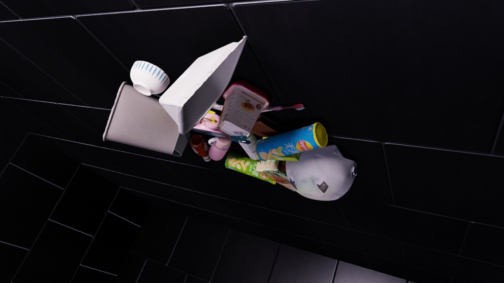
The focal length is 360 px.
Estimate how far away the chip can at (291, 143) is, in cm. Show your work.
Edges: (256, 152), (326, 133)
Real size across the view ≈ 21.2 cm
Size in the image = √((326 − 256)² + (152 − 133)²) = 73 px
Distance from the camera = focal length × real size ÷ size in the image = 360 × 21.2 ÷ 73 = 104.5 cm
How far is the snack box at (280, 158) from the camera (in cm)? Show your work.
Edges: (258, 140), (297, 161)
Real size across the view ≈ 14.2 cm
Size in the image = √((297 − 258)² + (161 − 140)²) = 44 px
Distance from the camera = focal length × real size ÷ size in the image = 360 × 14.2 ÷ 44 = 116.2 cm
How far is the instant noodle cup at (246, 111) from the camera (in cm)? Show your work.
Edges: (255, 87), (224, 132)
Real size across the view ≈ 14.9 cm
Size in the image = √((255 − 224)² + (132 − 87)²) = 55 px
Distance from the camera = focal length × real size ÷ size in the image = 360 × 14.9 ÷ 55 = 97.5 cm
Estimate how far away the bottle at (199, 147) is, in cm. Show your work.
Edges: (193, 134), (208, 161)
Real size across the view ≈ 12.7 cm
Size in the image = √((208 − 193)² + (161 − 134)²) = 31 px
Distance from the camera = focal length × real size ÷ size in the image = 360 × 12.7 ÷ 31 = 147.5 cm
